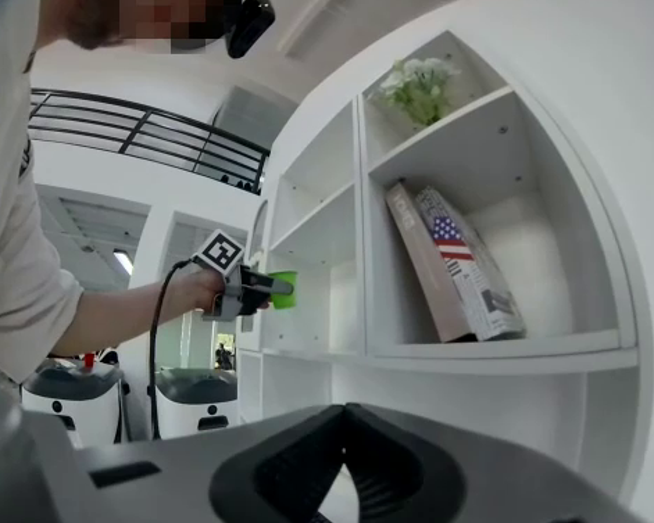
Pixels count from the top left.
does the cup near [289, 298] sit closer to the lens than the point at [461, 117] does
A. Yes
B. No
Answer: B
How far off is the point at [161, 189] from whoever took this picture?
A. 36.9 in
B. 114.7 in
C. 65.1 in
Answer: C
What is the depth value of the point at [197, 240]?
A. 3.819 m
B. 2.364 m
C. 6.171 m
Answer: B
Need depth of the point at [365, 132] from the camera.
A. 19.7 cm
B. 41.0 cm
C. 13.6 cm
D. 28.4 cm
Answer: B
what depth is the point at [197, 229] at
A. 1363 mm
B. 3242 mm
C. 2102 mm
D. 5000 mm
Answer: C
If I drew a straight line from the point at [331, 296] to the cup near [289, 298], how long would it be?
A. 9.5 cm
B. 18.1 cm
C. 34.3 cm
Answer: C
